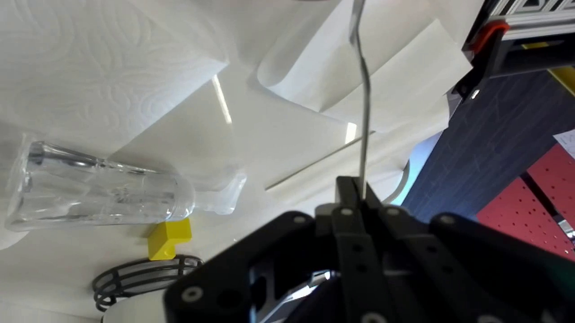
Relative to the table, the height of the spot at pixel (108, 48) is 0.9 in.
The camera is 7.4 in above the table.
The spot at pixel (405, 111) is 0.9 in above the table.
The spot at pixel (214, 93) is 0.0 in above the table.
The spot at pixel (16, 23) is 0.7 in above the table.
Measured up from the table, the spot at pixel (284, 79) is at 0.7 in.
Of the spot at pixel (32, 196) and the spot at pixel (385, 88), the spot at pixel (32, 196) is higher.
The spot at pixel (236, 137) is 0.0 in above the table.
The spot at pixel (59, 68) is 0.7 in above the table.
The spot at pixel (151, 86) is 1.0 in above the table.
